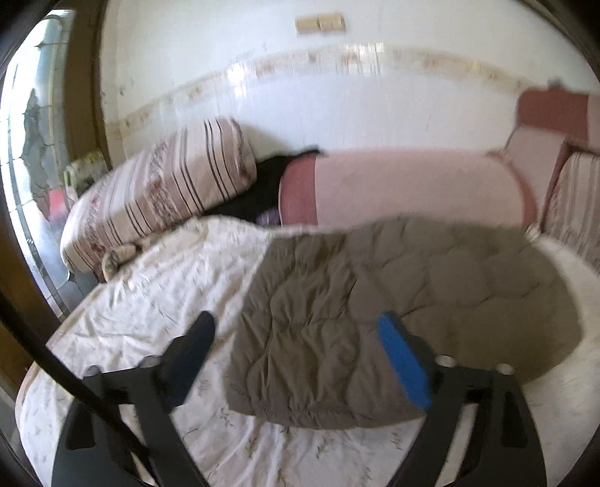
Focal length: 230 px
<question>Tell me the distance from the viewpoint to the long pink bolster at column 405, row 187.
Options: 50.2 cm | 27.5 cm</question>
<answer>50.2 cm</answer>
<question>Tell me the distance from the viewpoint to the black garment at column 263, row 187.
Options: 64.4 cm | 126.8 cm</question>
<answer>64.4 cm</answer>
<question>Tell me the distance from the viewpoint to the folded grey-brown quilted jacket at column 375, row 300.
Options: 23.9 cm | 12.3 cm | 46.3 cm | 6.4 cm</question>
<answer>23.9 cm</answer>
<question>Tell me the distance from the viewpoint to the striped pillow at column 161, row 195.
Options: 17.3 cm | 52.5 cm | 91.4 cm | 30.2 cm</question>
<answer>52.5 cm</answer>
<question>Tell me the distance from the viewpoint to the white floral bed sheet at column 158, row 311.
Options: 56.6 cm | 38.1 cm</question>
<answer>38.1 cm</answer>
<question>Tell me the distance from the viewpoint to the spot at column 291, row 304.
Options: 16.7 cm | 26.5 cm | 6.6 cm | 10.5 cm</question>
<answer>26.5 cm</answer>
